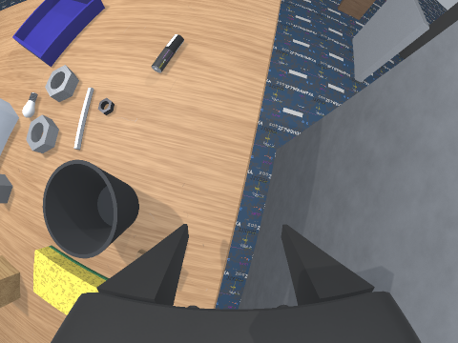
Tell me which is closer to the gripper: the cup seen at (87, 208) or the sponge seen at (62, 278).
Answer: the cup
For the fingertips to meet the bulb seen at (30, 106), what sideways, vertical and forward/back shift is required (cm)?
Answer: left 26.4 centimetres, up 11.3 centimetres, forward 6.7 centimetres
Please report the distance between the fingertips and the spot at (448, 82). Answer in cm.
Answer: 36.0 centimetres
